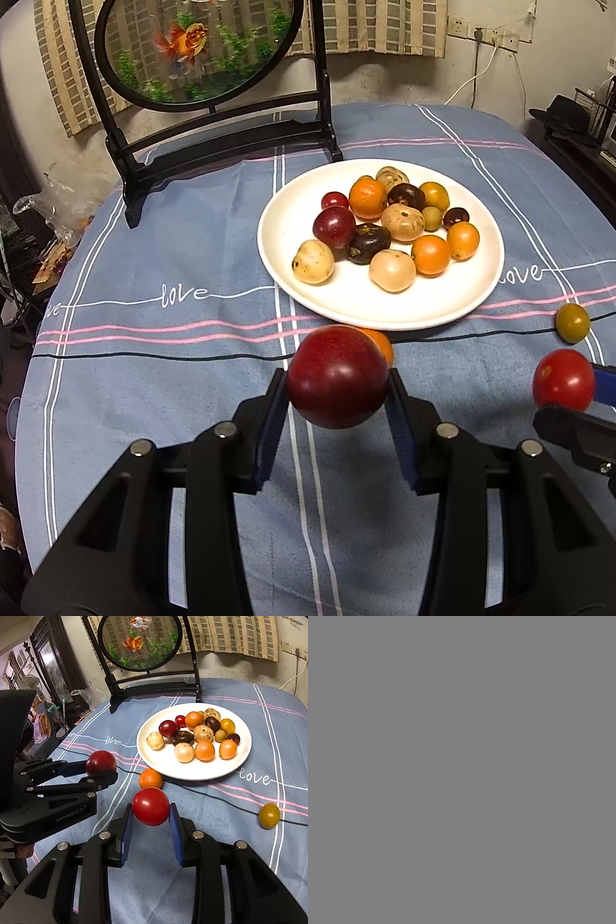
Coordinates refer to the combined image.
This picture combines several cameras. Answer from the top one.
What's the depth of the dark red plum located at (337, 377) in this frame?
About 0.097 meters.
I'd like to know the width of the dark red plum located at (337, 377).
About 0.038 meters.
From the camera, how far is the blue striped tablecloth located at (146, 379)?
About 0.226 meters.
